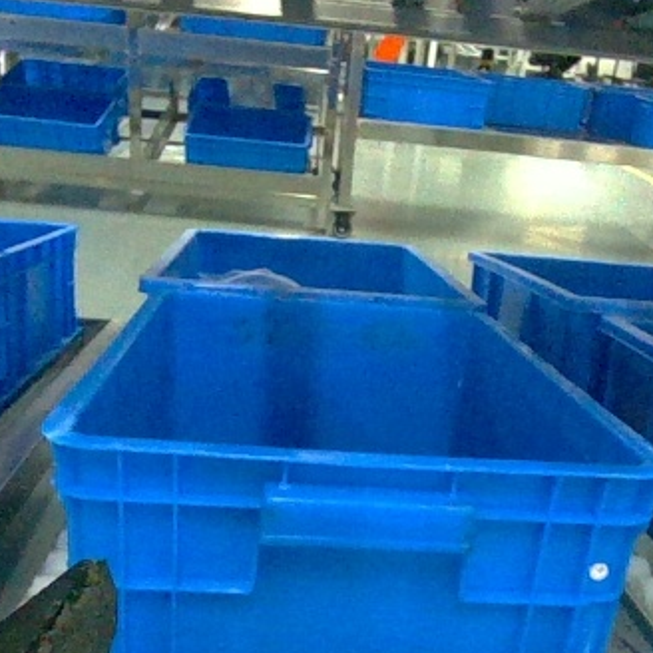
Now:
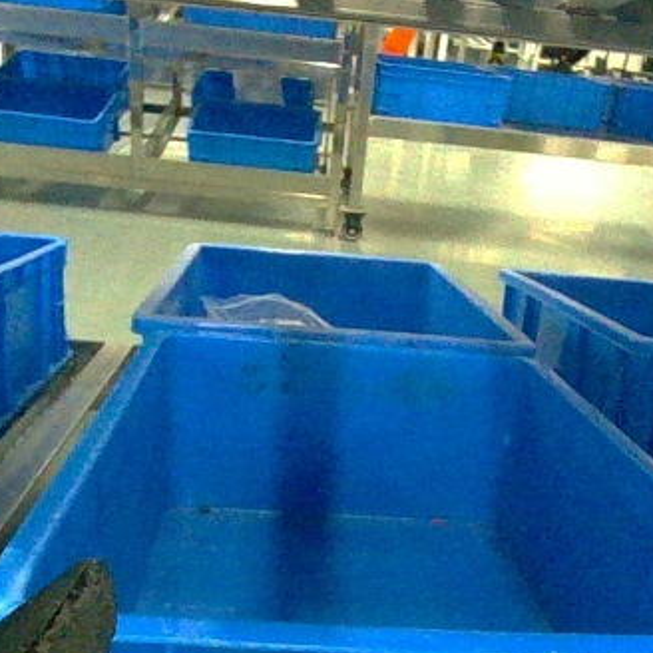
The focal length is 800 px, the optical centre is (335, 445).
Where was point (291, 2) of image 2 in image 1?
[277, 12]
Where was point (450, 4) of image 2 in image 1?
[417, 13]
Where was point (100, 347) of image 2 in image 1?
[106, 324]
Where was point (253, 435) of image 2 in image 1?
[243, 380]
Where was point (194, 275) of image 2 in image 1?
[191, 252]
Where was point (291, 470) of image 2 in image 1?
[276, 411]
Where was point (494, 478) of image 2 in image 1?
[451, 417]
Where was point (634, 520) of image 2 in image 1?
[545, 422]
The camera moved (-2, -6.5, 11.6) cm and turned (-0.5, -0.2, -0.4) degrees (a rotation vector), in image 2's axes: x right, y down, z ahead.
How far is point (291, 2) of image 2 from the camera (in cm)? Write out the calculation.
In image 1: (277, 12)
Lens distortion: small
Without the rotation = (277, 12) rotated by (0.5, 0.2, 0.4) degrees = (283, 3)
Shift in x = 283 - 291 = -8 px, too small to triangulate
Depth ≈ 93.4 cm
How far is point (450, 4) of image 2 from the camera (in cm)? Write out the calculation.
In image 1: (417, 13)
Lens distortion: small
Without the rotation = (417, 13) rotated by (0.5, 0.2, 0.4) degrees = (423, 4)
Shift in x = 423 - 450 = -27 px
Pixels from centre = 423 - 335 = 88 px
Depth = (focal length * move right - pixels from centre * move ahead) / shift = (800 * (-2) - 88 * 11.6) / (-27) = (-1600 - 1020.8) / (-27) = -2620.8 / (-27) = 97.1 cm
